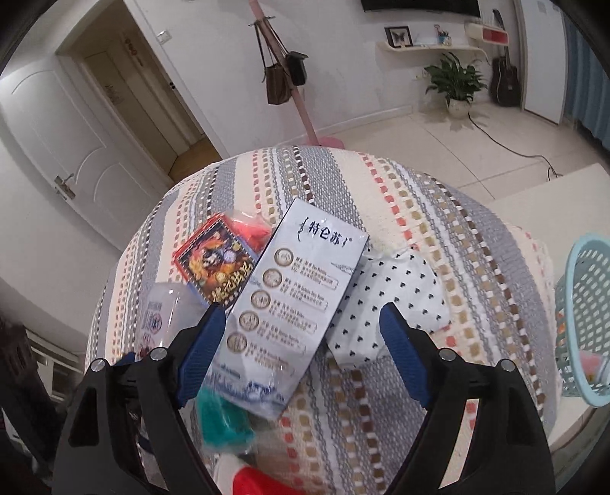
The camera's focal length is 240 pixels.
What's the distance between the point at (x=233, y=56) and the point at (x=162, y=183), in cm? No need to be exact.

147

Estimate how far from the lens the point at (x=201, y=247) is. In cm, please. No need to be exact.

17

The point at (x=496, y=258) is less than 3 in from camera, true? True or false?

False.

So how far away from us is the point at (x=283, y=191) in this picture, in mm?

241

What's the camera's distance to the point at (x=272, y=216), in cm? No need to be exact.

23

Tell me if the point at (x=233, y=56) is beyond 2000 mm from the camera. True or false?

False.

